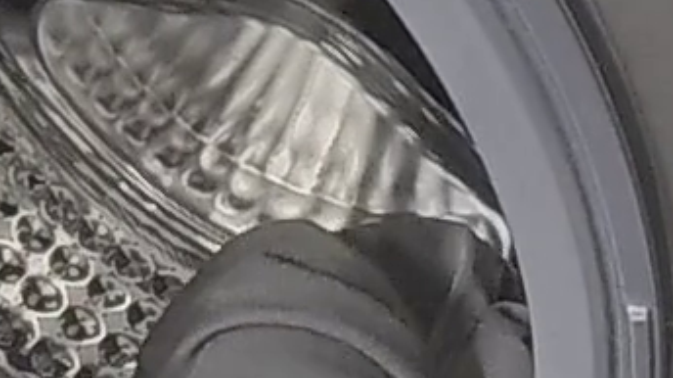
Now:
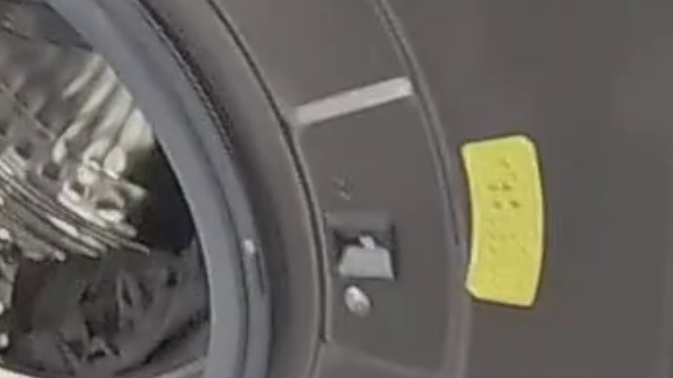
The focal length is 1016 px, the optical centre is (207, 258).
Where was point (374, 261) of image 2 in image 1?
out of view
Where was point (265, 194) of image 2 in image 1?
[670, 204]
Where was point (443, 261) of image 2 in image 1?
out of view
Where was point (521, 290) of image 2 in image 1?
out of view
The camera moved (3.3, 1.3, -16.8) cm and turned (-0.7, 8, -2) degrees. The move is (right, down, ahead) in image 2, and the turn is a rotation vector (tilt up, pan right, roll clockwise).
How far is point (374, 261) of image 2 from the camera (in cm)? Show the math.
Match in image 1: out of view, so can't triangulate
Estimated depth ≈ 32.4 cm
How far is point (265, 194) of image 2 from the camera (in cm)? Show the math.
Match in image 1: (670, 204)
Lens distortion: too large to triangulate
Estimated depth ≈ 32.9 cm
